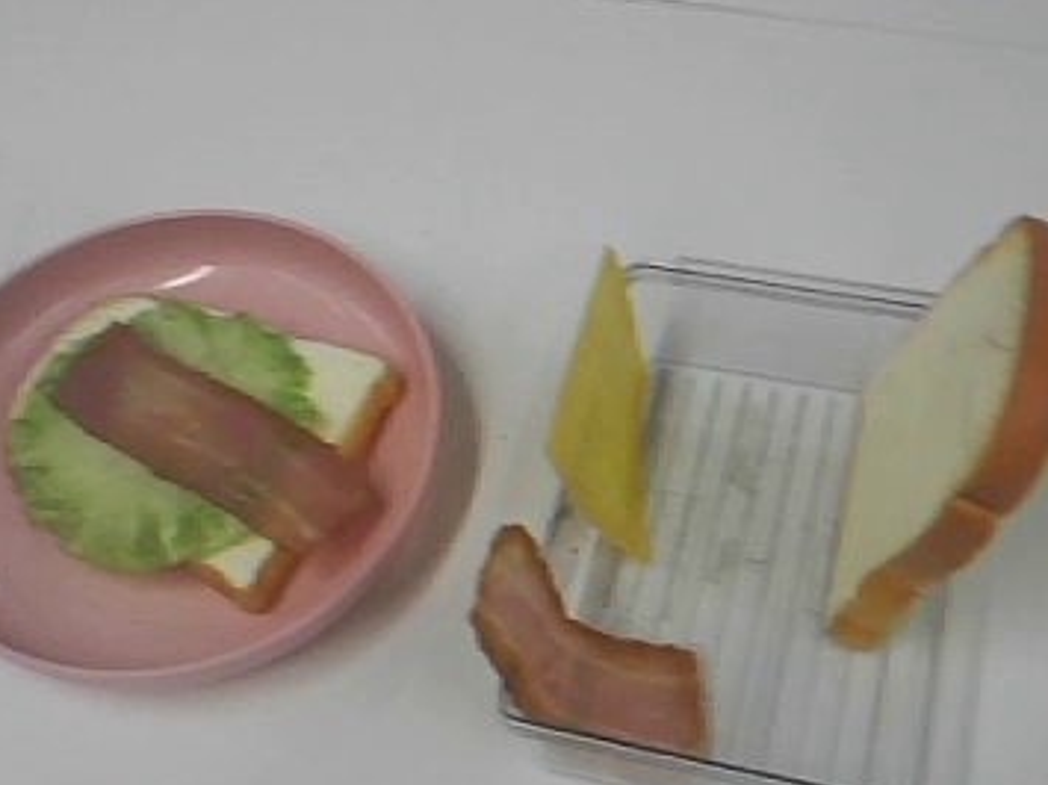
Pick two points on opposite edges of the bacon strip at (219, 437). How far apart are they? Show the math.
Actual size ≈ 4.0 cm
Edge pixels: (189, 489), (243, 397)
Apparent size = √((243 - 189)² + (489 - 397)²) = 107 px
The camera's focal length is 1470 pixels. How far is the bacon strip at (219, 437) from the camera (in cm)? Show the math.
Depth = focal length × actual size / apparent size = 1470 × 4.0 / 107 = 55.0 cm
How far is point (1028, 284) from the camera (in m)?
0.416
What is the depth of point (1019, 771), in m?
0.485
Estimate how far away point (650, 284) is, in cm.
58.9
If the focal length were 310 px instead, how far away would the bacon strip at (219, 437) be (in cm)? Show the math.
Depth = focal length × actual size / apparent size = 310 × 4.0 / 107 = 11.6 cm
